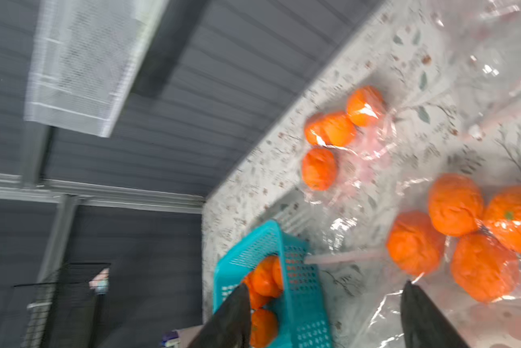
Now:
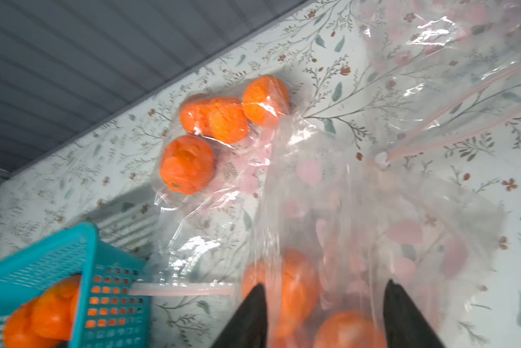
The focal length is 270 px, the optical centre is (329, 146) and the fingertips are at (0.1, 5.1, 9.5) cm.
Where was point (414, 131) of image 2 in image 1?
[503, 98]
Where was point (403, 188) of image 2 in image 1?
[502, 152]
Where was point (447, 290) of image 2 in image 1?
out of view
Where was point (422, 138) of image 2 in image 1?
[512, 102]
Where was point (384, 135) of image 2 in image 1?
[474, 109]
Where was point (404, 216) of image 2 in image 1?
[507, 175]
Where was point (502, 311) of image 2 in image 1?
out of view
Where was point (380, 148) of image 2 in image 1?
[472, 121]
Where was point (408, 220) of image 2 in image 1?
[511, 178]
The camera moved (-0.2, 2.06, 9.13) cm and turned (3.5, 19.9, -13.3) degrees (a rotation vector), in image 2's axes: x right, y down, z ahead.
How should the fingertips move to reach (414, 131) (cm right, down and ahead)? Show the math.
In image 1: (503, 98)
Lens distortion: small
Without the rotation = (503, 98) rotated by (-3.5, -19.9, 13.3) degrees = (394, 146)
Parallax in x = 394 - 414 = -20 px
Pixels from centre = 394 - 329 = 65 px
Depth = (focal length × move right - pixels from centre × move ahead) / parallax = (270 × (-0.2) - 65 × 9.13) / (-20) = (-54 - 593.45) / (-20) = -647.45 / (-20) = 32.4 cm
Right of the camera ≈ 10.1 cm
Down from the camera ≈ -1.6 cm
From the fingertips = (right, down, depth) - fingertips = (10.1, -1.6, 32.4) - (0.1, 5.1, 9.5) = (10.0, -6.7, 22.9) cm
Between the fingers? no
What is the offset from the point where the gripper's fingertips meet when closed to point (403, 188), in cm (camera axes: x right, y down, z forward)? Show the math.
In image 1: (502, 152)
Lens distortion: small
Without the rotation = (502, 152) rotated by (-3.5, -19.9, 13.3) degrees = (385, 191)
Parallax in x = 385 - 403 = -18 px
Pixels from centre = 385 - 329 = 56 px
Depth = (focal length × move right - pixels from centre × move ahead) / parallax = (270 × (-0.2) - 56 × 9.13) / (-18) = (-54 - 511.28) / (-18) = -565.28 / (-18) = 31.4 cm
Right of the camera ≈ 8.5 cm
Down from the camera ≈ 4.6 cm
From the fingertips = (right, down, depth) - fingertips = (8.5, 4.6, 31.4) - (0.1, 5.1, 9.5) = (8.4, -0.5, 21.9) cm
Between the fingers? no
